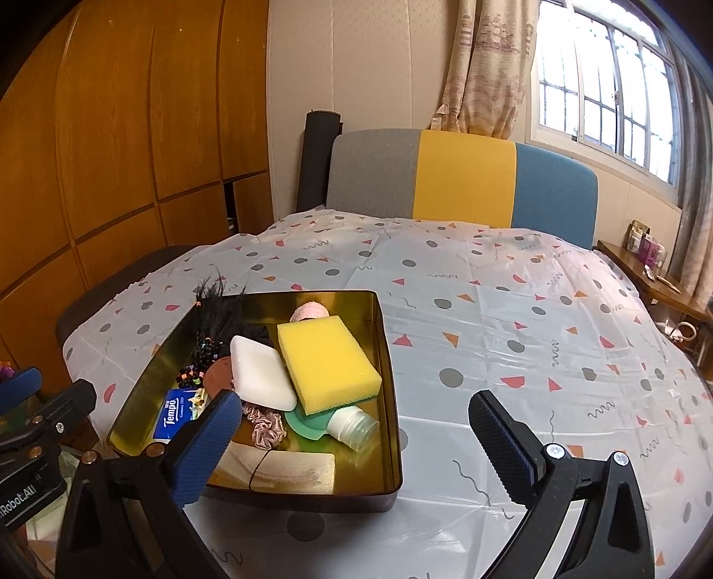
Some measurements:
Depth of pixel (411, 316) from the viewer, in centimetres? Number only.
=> 42.1
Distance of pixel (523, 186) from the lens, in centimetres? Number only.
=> 79.2
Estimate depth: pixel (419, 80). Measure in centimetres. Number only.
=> 90.7
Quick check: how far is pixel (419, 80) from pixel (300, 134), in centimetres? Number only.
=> 69.4
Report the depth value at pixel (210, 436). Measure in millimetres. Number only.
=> 77
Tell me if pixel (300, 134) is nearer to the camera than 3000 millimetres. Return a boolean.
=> True
